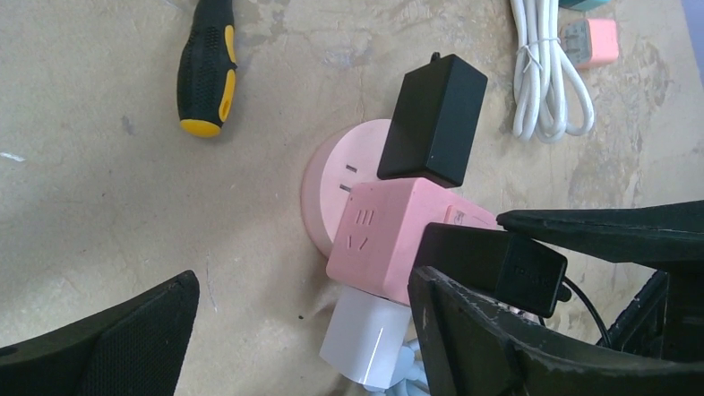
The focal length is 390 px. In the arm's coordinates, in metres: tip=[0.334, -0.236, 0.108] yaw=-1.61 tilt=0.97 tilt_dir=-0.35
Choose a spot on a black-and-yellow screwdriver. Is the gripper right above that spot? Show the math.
Black-and-yellow screwdriver: at (206, 64)
Going straight down, the gripper lands at: (250, 258)
Error right in the image ≈ -0.034 m
Error up in the image ≈ 0.100 m
Image right, in the arm's axes = (cos(yaw), sin(yaw)) = (cos(-1.61), sin(-1.61)) = (-0.039, -0.999)
Image up, in the arm's axes = (-sin(yaw), cos(yaw)) = (0.999, -0.039)
Move = error right * image right + error up * image up = -0.034 * (-0.039, -0.999) + 0.100 * (0.999, -0.039) = (0.101, 0.030) m
New position = tip + move = (0.334, -0.236) + (0.101, 0.030) = (0.435, -0.206) m
Distance to move = sqrt(0.101^2 + 0.030^2) = 0.105 m
Lined up (within 0.02 m)? 0.105 >= 0.02, so no
